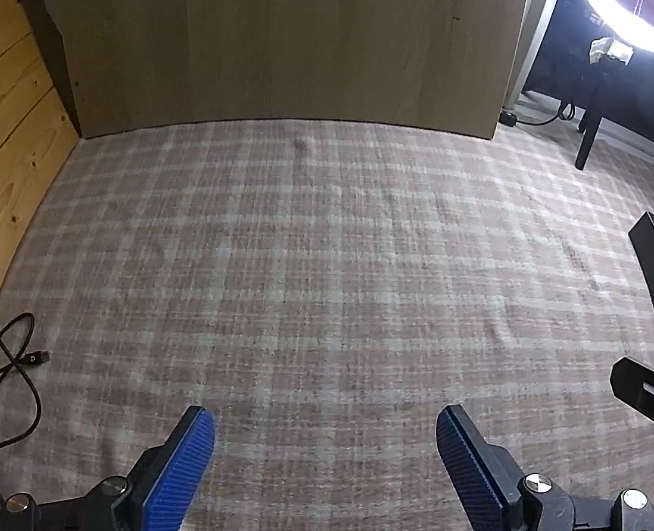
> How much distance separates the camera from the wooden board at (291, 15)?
0.355 m
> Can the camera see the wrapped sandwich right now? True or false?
false
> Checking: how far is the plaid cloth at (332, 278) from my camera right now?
0.306 m
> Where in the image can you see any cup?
cup not visible
